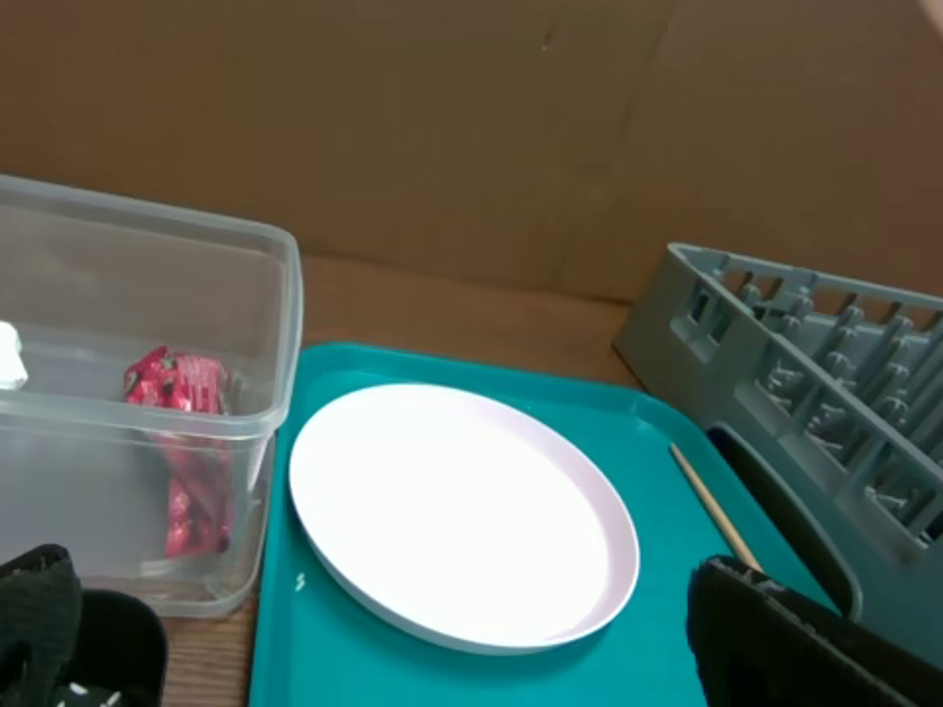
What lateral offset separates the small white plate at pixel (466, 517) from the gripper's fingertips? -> right 4.3 centimetres
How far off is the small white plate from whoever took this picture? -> 34.2 centimetres
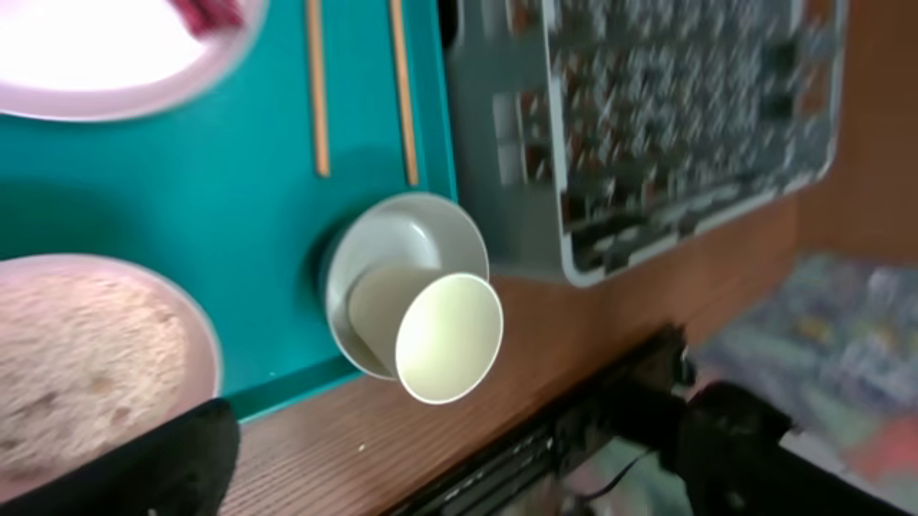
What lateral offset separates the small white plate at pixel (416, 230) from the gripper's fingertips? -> left 3.1 centimetres
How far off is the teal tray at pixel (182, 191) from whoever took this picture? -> 25.4 centimetres
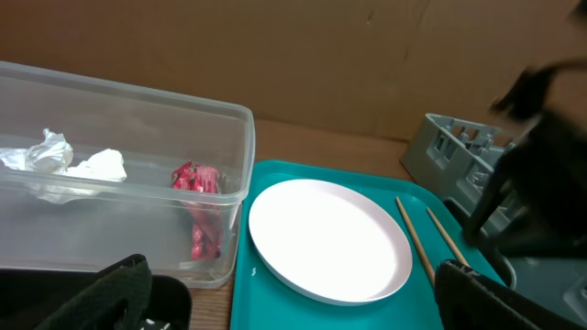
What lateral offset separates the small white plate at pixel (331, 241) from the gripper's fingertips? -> right 4.3 centimetres
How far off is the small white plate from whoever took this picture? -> 34.2 centimetres
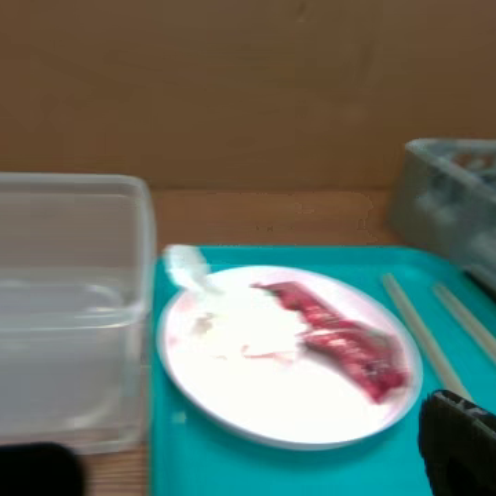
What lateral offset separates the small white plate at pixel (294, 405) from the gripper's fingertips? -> right 5.8 centimetres
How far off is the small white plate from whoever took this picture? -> 29.8 centimetres
